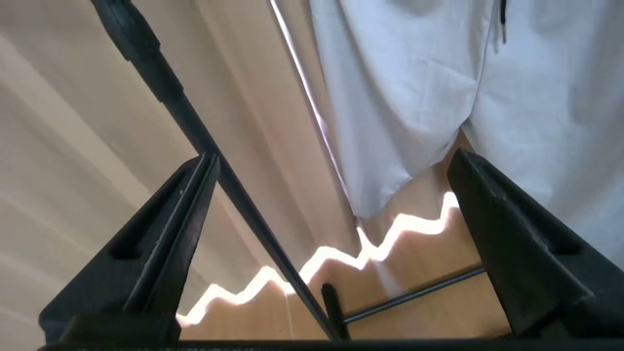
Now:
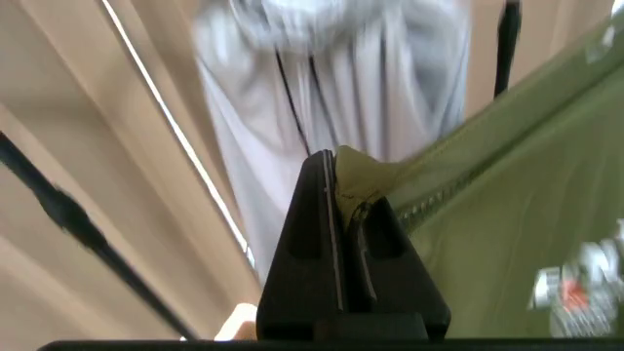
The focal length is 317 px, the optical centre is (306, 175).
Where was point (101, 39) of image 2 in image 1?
out of view
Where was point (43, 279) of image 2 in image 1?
[124, 187]
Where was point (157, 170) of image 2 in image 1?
[245, 54]
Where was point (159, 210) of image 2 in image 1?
[246, 113]
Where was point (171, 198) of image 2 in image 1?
[260, 97]
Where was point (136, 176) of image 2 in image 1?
[220, 63]
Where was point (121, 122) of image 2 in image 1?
out of view
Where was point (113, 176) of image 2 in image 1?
[193, 61]
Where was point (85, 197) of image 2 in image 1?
hidden
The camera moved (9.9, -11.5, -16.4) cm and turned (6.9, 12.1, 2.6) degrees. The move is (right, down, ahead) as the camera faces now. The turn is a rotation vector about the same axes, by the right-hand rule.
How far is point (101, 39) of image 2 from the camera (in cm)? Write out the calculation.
Match in image 1: out of view, so can't triangulate
Depth ≈ 49.3 cm
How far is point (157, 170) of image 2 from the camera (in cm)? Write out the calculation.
Match in image 1: (245, 54)
Lens distortion: small
With the camera's turn undone = (245, 54) rotated by (-6.9, -12.1, -2.6) degrees = (170, 94)
Shift in y = 94 - 170 = -76 px
Pixels from centre = 94 - 175 = -81 px
Depth = (focal length × move down - pixels from centre × move ahead) / shift = (317 × (-11.5) - (-81) × (-16.4)) / (-76) = (-3645.5 - 1328.4) / (-76) = -4973.9 / (-76) = 65.4 cm
